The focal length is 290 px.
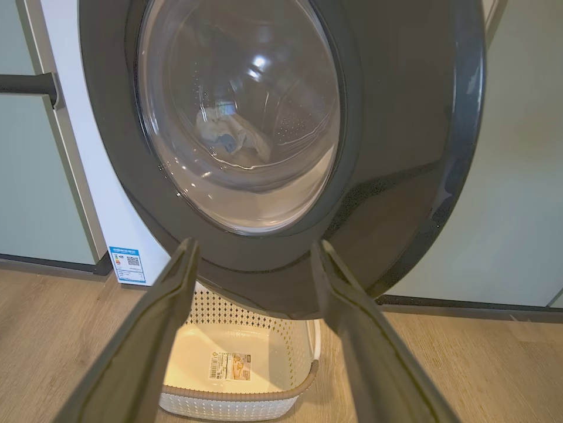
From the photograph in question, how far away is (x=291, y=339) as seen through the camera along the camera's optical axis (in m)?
0.579

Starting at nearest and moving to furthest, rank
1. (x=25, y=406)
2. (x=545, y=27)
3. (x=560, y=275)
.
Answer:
(x=545, y=27) < (x=25, y=406) < (x=560, y=275)

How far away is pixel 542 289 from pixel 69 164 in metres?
1.015

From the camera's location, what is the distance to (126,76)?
0.384 meters

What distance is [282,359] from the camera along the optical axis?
58.4 cm

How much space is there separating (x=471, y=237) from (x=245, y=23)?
54.6cm

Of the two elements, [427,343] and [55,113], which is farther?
[427,343]

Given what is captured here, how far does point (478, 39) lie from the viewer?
154 millimetres

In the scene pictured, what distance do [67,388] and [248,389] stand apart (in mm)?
346

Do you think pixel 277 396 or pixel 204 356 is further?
pixel 204 356

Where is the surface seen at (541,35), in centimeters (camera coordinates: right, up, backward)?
(33.7, 22.8, -37.3)

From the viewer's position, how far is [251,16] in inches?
14.46

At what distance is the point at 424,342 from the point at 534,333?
305 mm

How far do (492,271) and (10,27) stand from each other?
95.7 centimetres

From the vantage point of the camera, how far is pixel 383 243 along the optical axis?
23.4 centimetres

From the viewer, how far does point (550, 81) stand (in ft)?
1.336

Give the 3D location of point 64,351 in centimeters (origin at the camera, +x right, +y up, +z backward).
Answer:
(-45.4, -29.4, -55.4)

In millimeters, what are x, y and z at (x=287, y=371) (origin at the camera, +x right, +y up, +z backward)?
(11, -309, -562)

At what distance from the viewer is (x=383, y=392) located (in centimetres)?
6.0

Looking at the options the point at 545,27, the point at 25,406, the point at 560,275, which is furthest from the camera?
the point at 560,275

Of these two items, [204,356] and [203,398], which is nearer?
[203,398]

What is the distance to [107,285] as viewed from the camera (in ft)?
2.306

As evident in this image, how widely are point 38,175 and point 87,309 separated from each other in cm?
33.4
